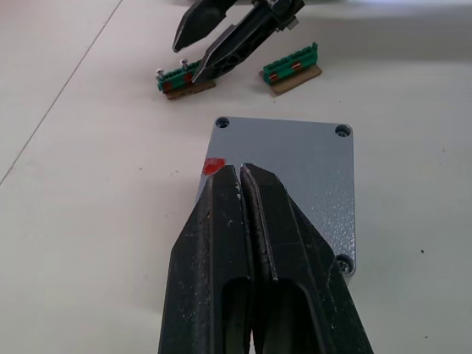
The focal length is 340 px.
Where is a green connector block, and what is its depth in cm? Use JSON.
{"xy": [285, 68], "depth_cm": 26.2}
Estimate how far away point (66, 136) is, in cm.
27.5
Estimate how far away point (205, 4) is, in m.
0.264
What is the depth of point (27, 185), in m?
0.252
